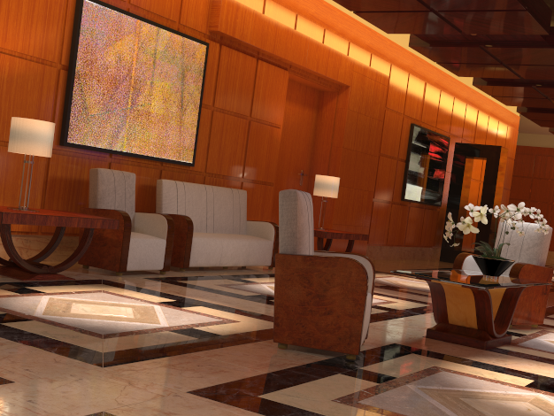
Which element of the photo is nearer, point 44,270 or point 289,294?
point 289,294

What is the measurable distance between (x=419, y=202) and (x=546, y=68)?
14.5ft

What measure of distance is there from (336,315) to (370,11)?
5.84 meters

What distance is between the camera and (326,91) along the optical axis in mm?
12311

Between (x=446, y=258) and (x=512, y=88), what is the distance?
4.13 metres

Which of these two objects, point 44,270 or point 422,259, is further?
point 422,259

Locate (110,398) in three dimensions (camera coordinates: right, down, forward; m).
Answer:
(-0.68, 0.78, 3.23)

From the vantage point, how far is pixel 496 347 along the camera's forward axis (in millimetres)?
5761

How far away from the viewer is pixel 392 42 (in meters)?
13.6

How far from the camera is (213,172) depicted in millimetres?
9701

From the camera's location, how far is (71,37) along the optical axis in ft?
24.9

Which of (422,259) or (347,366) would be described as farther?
(422,259)

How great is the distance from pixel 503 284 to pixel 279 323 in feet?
5.96

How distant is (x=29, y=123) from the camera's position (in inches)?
248

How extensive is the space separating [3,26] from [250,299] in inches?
126

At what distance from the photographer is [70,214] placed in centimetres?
673

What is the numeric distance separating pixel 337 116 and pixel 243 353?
815 centimetres

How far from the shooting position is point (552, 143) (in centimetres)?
2643

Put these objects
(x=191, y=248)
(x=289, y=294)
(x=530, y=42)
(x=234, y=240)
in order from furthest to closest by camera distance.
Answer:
1. (x=530, y=42)
2. (x=234, y=240)
3. (x=191, y=248)
4. (x=289, y=294)

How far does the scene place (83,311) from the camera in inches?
205

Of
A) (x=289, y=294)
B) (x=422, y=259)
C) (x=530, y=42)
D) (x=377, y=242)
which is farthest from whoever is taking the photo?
(x=422, y=259)

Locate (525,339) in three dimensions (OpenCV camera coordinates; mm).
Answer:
(2046, 1083, 6358)

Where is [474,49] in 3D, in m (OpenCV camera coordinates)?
(2.74, -2.20, 10.82)
